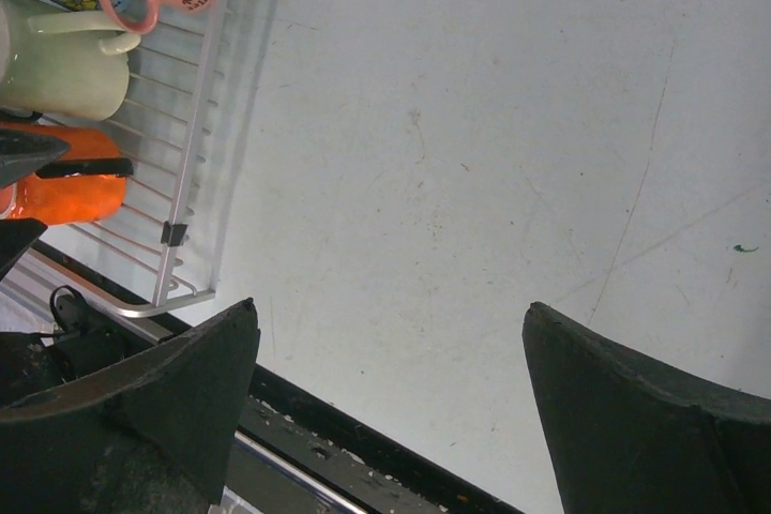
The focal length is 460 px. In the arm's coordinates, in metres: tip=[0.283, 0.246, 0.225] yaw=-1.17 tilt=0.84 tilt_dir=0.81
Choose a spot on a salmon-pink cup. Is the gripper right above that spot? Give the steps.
Salmon-pink cup: pixel (136, 27)
Going straight down, the gripper lands at: (507, 244)
Error right in the image ≈ -0.274 m
Error up in the image ≈ 0.165 m
Image right, in the arm's axes = (cos(yaw), sin(yaw)) = (cos(-1.17), sin(-1.17)) = (0.390, -0.921)
Image up, in the arm's axes = (-sin(yaw), cos(yaw)) = (0.921, 0.390)
Move = error right · image right + error up · image up = -0.274 · (0.390, -0.921) + 0.165 · (0.921, 0.390) = (0.045, 0.317) m
Goal = tip + move = (0.283, 0.246) + (0.045, 0.317) = (0.328, 0.563) m
Distance to move = √(0.045² + 0.317²) = 0.320 m
Lined up (within 0.02 m)? 0.320 ≥ 0.02, so no
